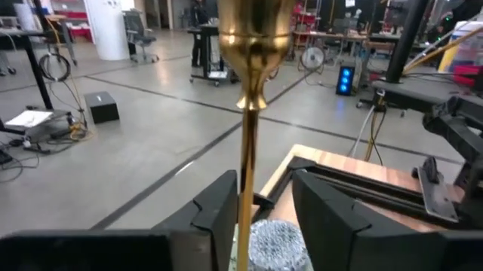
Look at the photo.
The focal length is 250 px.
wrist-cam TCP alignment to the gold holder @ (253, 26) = left 0.7 centimetres, up 6.1 centimetres
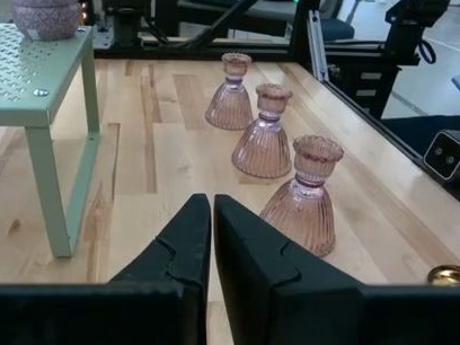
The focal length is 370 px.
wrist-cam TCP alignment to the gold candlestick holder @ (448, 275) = right 19.9 centimetres, down 13.6 centimetres
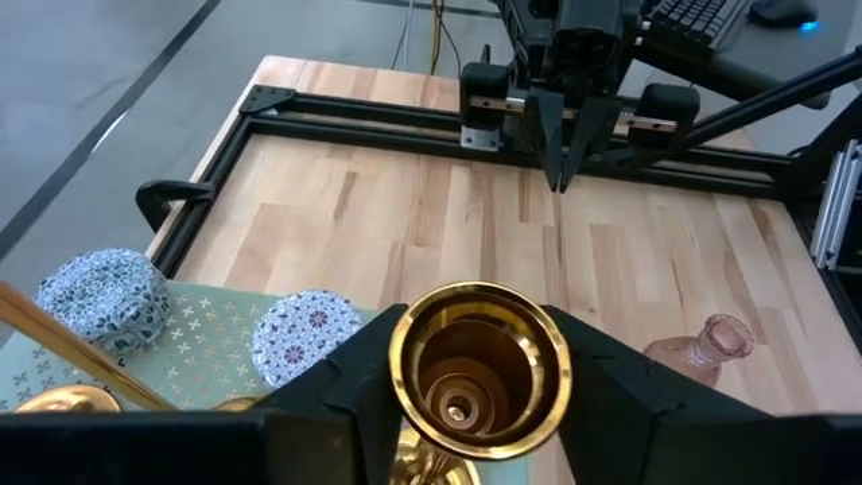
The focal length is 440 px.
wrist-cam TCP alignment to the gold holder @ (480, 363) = right 0.0 centimetres, down 0.4 centimetres
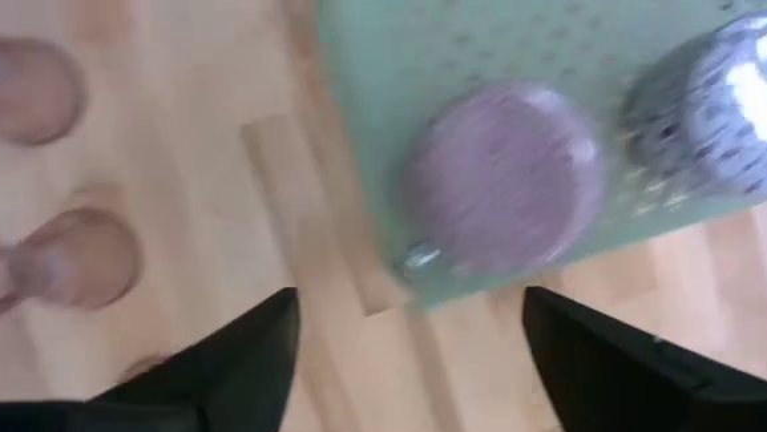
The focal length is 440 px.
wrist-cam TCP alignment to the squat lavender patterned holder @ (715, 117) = right 9.9 centimetres, up 4.3 centimetres
